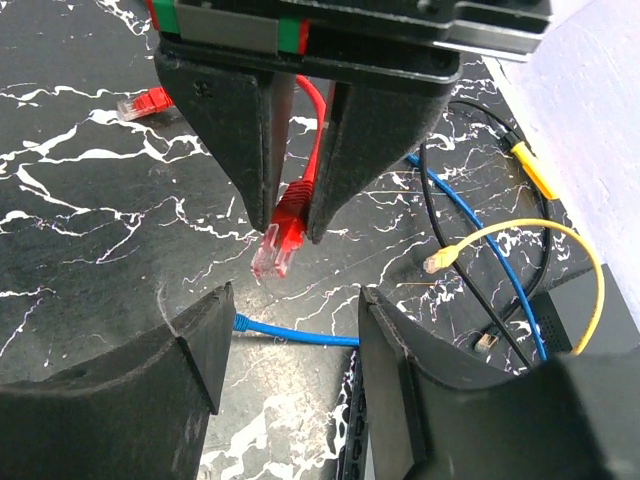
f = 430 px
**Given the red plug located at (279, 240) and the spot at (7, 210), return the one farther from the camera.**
the spot at (7, 210)

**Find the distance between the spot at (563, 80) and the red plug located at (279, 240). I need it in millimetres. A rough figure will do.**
570 mm

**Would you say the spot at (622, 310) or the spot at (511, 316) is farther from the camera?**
the spot at (622, 310)

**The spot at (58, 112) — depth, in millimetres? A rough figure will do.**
262 mm

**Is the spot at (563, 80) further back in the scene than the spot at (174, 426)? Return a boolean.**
true

